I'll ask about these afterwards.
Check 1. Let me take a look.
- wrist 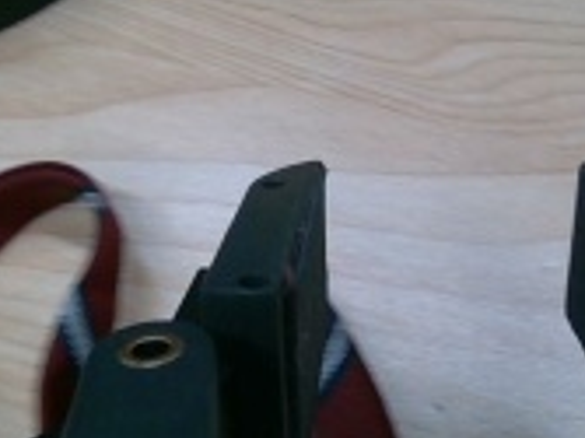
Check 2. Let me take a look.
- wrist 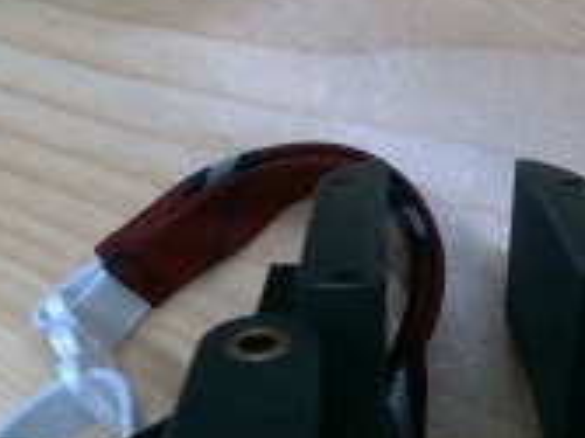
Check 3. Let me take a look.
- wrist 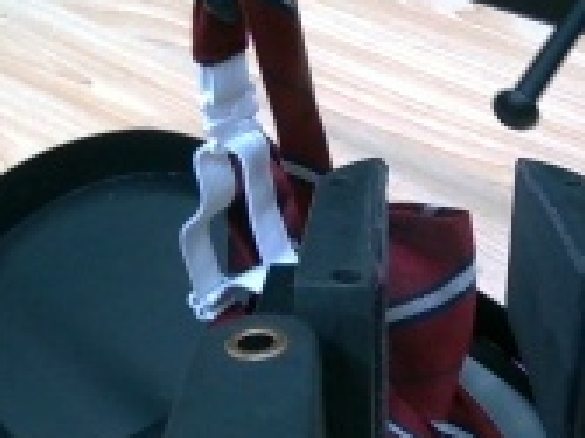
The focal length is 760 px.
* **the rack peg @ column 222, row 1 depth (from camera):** 0.162m
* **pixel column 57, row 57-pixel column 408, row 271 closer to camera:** Pixel column 408, row 271
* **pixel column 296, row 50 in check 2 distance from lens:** 0.133m
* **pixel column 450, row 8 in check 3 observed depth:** 0.457m
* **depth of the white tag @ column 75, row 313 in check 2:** 0.114m
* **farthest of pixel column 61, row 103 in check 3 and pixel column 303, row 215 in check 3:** Pixel column 61, row 103 in check 3
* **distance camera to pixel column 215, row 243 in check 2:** 0.118m
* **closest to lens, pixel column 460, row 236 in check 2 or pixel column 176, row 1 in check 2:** Pixel column 460, row 236 in check 2
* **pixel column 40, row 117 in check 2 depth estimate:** 0.136m
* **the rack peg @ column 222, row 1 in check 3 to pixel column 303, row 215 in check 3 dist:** 0.071m
